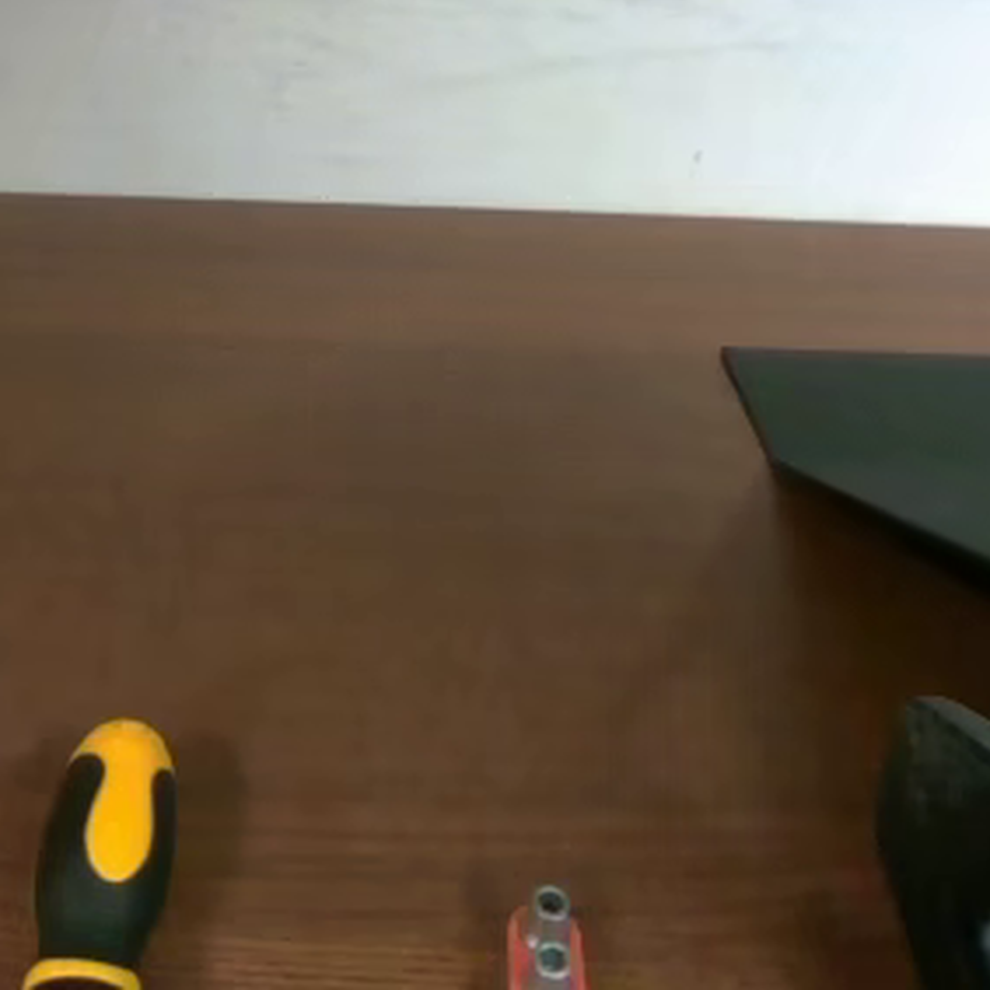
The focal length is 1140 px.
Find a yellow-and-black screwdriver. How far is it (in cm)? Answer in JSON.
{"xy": [110, 834], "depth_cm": 24.8}
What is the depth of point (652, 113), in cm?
59.5
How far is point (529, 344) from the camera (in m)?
0.499
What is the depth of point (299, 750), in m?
0.308
